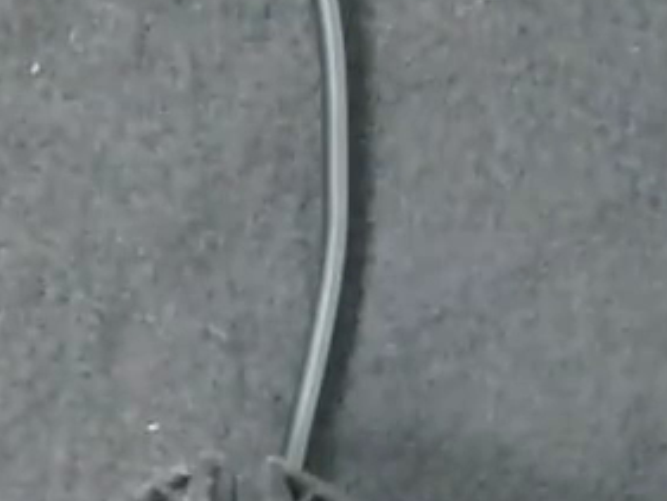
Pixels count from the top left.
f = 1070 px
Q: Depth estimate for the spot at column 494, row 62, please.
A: The camera is 5.6 in from the spot at column 494, row 62.
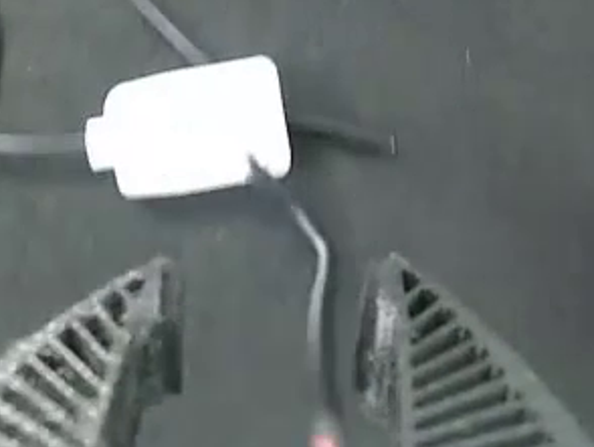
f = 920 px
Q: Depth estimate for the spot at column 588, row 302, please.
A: The camera is 10.2 in from the spot at column 588, row 302.
